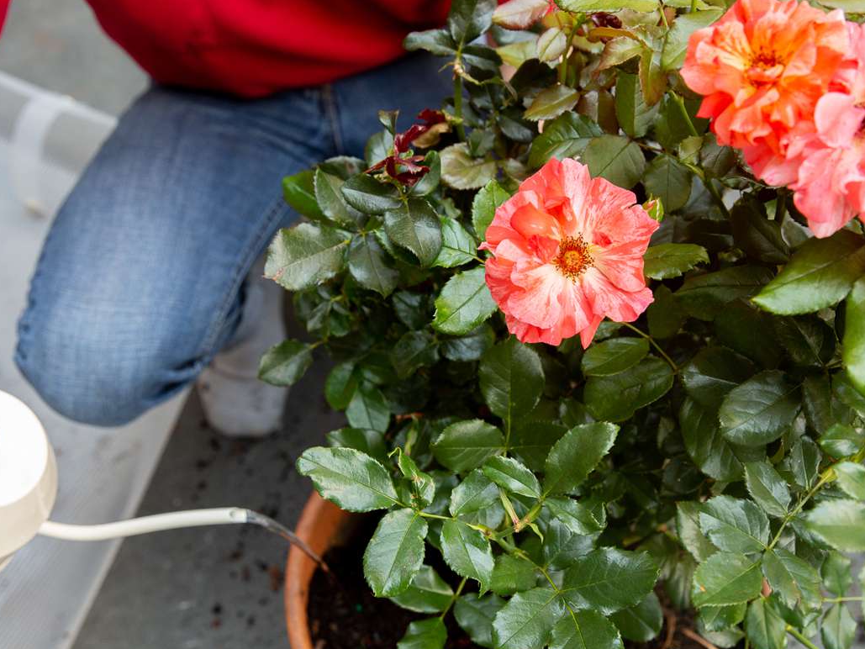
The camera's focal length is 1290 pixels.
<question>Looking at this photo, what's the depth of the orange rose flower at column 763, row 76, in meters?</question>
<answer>0.58 meters or so.</answer>
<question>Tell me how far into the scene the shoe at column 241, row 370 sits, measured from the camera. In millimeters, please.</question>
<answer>1212 millimeters or so.</answer>
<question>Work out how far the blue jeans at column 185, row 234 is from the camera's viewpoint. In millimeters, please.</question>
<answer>1055 millimeters.</answer>
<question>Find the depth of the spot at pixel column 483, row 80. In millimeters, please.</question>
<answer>It's about 743 millimeters away.</answer>
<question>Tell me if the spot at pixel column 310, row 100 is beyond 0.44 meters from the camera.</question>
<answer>yes</answer>
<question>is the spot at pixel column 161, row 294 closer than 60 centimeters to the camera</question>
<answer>no</answer>
